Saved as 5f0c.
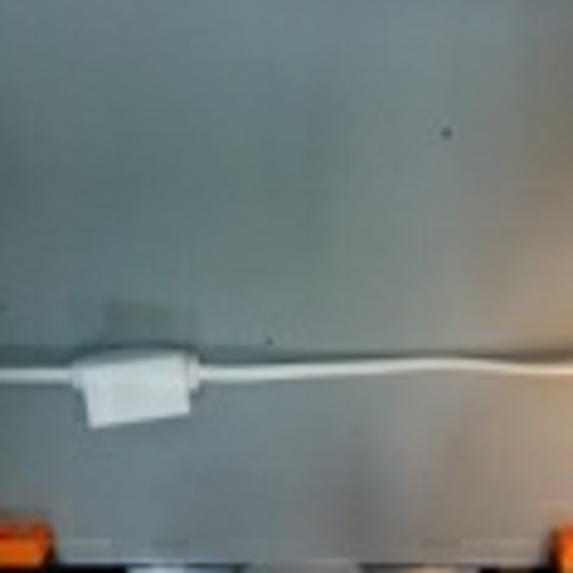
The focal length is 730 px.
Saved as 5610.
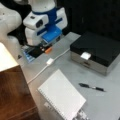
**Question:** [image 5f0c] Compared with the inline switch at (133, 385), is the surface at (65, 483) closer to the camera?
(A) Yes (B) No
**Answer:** (B) No

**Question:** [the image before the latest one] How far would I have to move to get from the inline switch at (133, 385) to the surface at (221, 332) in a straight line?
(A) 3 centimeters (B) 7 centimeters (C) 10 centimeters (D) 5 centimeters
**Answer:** (D) 5 centimeters

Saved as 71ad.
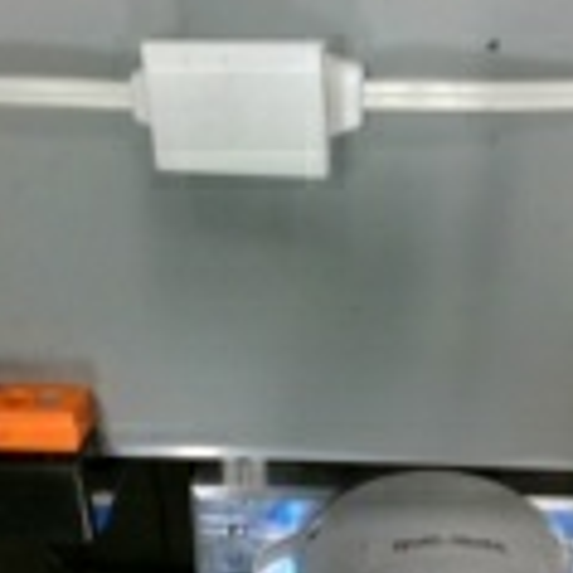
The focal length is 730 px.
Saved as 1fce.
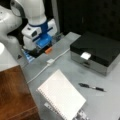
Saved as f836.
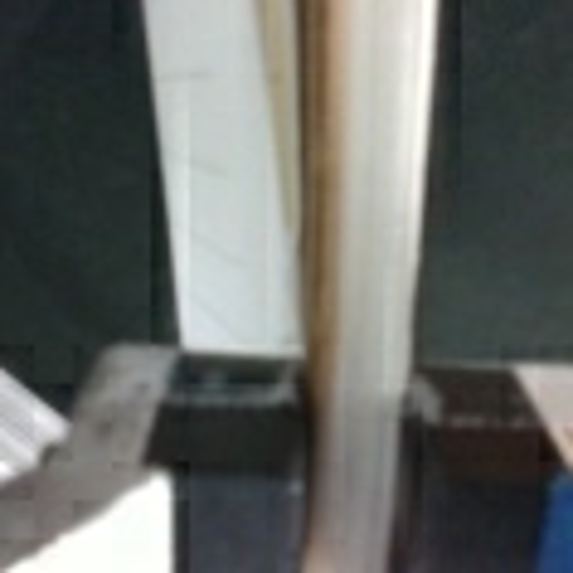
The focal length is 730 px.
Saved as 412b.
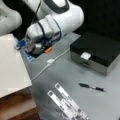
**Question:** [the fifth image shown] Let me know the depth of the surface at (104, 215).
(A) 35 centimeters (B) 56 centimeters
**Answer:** (B) 56 centimeters

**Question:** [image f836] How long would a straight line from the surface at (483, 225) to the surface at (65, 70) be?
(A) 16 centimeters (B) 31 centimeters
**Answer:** (B) 31 centimeters

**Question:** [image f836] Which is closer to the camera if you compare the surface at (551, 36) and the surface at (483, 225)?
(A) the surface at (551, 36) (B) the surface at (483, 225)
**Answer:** (A) the surface at (551, 36)

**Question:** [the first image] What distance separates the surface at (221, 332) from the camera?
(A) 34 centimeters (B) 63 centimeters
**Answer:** (A) 34 centimeters

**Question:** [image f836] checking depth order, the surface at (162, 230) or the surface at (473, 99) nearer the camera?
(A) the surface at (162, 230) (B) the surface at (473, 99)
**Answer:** (B) the surface at (473, 99)

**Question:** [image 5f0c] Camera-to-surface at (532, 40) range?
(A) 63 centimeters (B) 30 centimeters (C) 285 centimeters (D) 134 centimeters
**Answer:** (B) 30 centimeters

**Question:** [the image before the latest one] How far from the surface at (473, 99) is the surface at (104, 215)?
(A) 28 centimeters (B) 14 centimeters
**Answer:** (A) 28 centimeters

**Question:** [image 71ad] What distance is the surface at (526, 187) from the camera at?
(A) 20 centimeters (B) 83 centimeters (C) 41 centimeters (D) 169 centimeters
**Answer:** (A) 20 centimeters

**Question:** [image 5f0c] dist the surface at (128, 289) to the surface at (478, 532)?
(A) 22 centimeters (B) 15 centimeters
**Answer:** (A) 22 centimeters

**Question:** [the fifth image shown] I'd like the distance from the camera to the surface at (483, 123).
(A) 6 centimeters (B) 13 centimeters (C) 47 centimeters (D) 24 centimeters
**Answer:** (C) 47 centimeters

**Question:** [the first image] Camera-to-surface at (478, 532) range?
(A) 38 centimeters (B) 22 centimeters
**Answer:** (A) 38 centimeters

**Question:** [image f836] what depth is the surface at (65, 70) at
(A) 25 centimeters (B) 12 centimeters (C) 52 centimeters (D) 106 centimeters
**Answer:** (C) 52 centimeters

